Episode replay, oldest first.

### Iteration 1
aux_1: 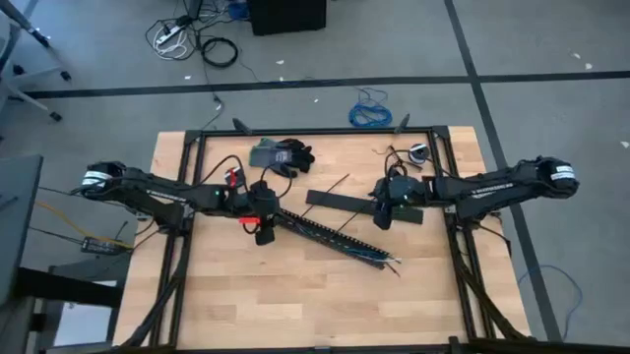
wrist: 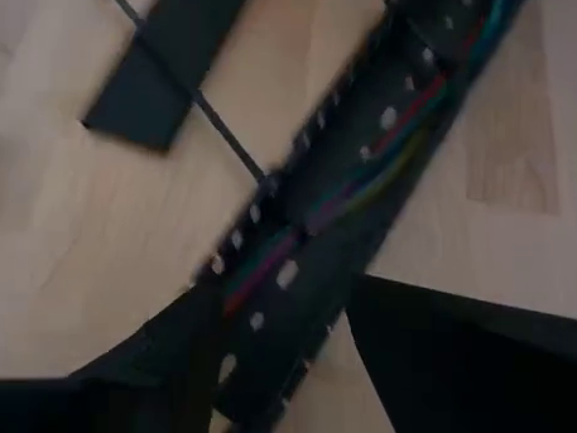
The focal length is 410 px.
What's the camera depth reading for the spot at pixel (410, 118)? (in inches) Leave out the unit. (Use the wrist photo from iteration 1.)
8.5

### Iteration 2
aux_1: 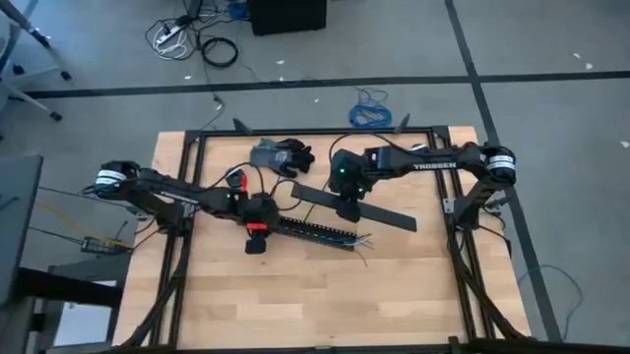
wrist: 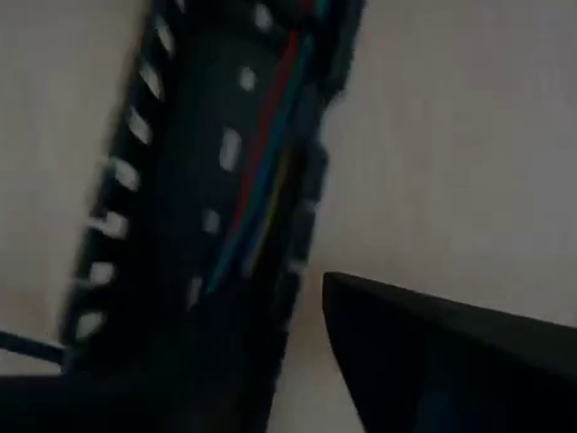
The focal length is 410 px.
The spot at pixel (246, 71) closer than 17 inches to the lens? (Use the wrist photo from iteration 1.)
Yes
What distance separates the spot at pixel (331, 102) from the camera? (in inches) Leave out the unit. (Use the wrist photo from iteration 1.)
8.3
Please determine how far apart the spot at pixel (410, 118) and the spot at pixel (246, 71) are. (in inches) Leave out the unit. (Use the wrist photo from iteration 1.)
3.6
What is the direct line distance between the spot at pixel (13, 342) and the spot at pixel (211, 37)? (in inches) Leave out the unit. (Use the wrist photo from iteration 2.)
4.6
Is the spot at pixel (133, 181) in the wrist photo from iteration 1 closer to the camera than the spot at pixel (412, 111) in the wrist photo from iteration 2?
No
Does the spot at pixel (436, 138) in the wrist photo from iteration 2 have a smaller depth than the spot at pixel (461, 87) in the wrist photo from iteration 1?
Yes
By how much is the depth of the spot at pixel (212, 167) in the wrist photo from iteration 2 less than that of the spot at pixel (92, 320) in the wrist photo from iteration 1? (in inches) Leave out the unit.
1.9
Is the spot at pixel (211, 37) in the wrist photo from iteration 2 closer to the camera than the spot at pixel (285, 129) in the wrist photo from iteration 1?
Yes
